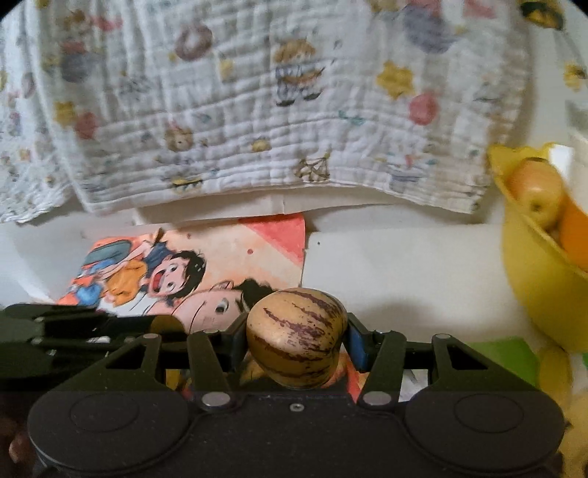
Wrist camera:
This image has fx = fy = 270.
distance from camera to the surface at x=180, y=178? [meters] 0.25 meters.
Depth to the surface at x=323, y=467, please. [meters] 0.04 meters.
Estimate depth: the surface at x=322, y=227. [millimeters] 303 millimeters.
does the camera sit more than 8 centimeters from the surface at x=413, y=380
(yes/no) Yes.
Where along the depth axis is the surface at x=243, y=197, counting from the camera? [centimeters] 27 centimeters.
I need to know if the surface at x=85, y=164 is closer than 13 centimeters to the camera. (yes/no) No.
